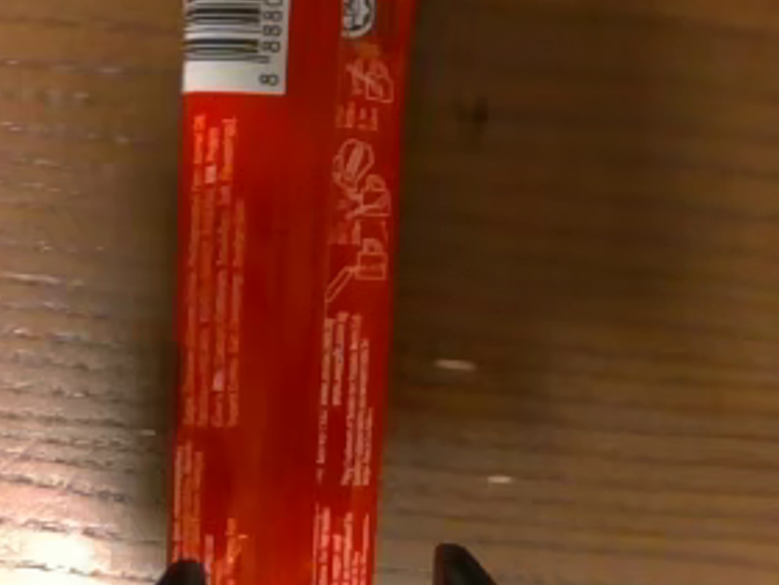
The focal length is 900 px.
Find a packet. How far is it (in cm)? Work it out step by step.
Pixel: (295, 126)
Edges: (178, 305), (386, 307)
Size in pixels = √((386 − 178)² + (307 − 305)²) = 208 px
Physical size ≈ 2.7 cm
Distance from the camera = focal length × physical size / size in pixels = 900 × 2.7 / 208 = 11.7 cm
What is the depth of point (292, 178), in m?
0.115
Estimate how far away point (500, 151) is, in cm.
12.6
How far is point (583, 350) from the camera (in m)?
0.128
